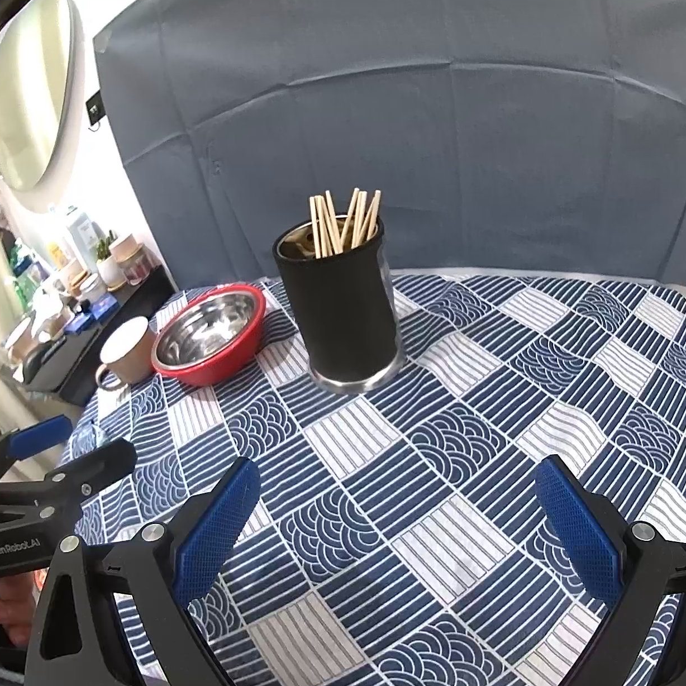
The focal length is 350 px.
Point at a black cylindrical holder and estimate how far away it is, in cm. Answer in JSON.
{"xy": [343, 295], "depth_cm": 29.5}
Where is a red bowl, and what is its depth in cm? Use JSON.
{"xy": [175, 351], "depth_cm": 41.3}
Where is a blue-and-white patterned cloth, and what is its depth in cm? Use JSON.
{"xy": [399, 570], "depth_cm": 23.8}
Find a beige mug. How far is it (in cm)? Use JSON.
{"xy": [125, 353], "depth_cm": 38.1}
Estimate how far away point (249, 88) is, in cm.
32.1
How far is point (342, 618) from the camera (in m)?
0.21
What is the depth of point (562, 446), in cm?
28.9
